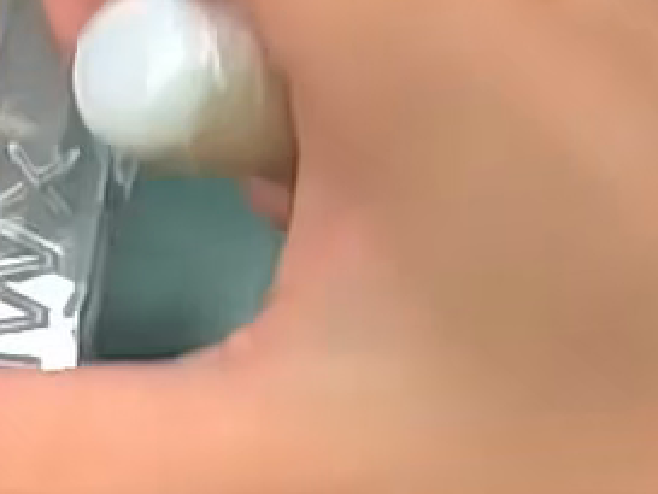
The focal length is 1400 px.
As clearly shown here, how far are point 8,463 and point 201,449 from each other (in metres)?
0.02

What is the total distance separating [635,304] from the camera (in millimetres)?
130

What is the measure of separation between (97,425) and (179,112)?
0.03 metres

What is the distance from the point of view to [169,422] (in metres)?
0.14

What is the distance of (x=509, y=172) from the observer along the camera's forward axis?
128 millimetres

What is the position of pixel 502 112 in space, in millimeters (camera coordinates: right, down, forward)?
(16, -12, 127)

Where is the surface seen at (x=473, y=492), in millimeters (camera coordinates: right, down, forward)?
(13, 23, 134)

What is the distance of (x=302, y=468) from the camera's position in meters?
0.13

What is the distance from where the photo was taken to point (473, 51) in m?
0.13

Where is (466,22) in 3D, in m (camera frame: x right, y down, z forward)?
(0.012, -0.020, 0.125)

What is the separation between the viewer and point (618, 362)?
13.1 centimetres

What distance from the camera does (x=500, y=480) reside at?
5.26 inches

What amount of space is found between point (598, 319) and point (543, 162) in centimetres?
1.5

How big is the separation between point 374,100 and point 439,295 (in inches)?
0.75

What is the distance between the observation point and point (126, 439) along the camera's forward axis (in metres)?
0.13

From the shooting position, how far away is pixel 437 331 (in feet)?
0.43

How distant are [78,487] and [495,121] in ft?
0.17
